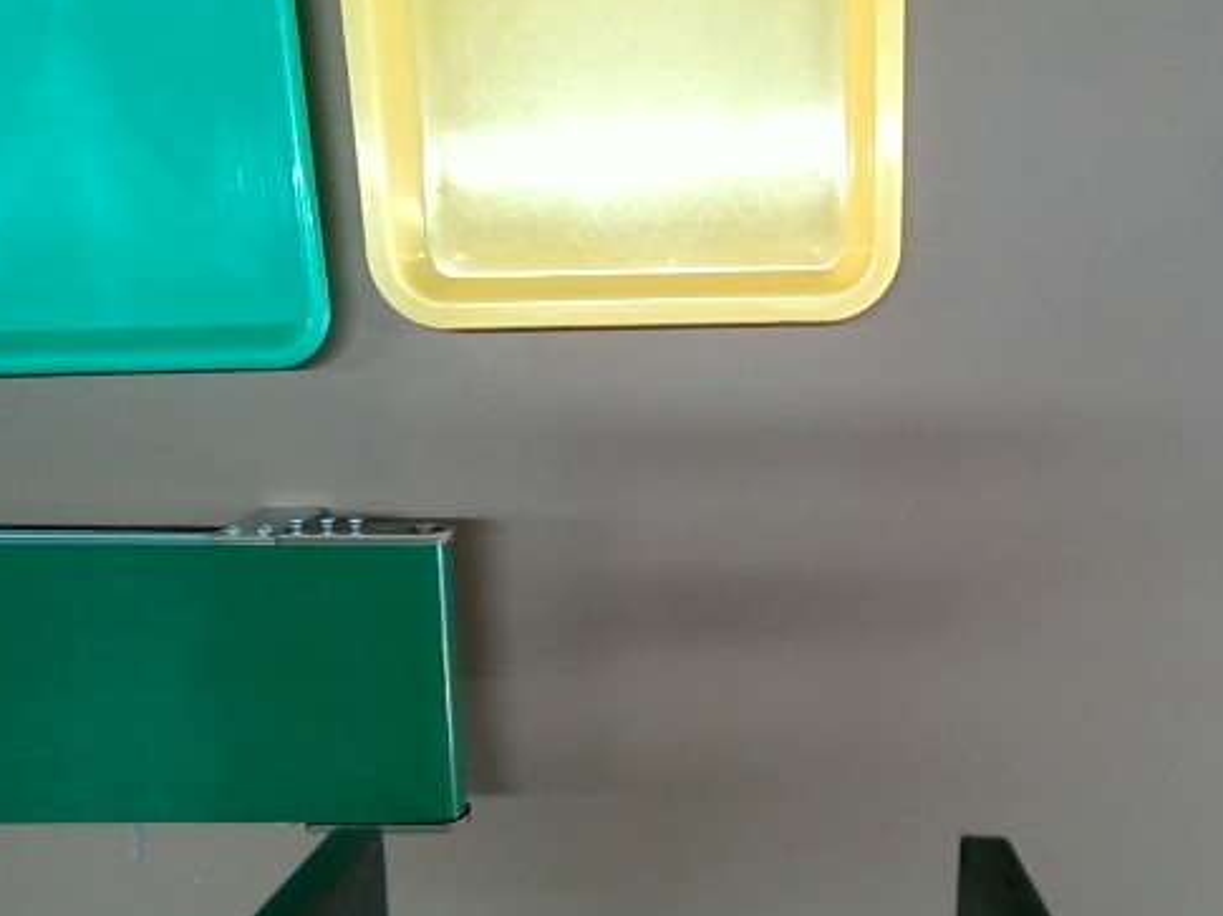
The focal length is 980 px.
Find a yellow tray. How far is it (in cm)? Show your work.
Pixel: (629, 109)
Edge pixels: (354, 112), (901, 112)
Size in the image = 901 − 354 = 547 px
Real size ≈ 26.4 cm
Distance = focal length × real size / size in the image = 980 × 26.4 / 547 = 47.3 cm
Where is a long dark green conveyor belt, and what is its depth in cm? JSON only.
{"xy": [185, 680], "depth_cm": 48.3}
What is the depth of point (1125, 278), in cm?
51.8
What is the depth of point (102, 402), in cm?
52.1
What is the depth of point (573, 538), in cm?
54.4
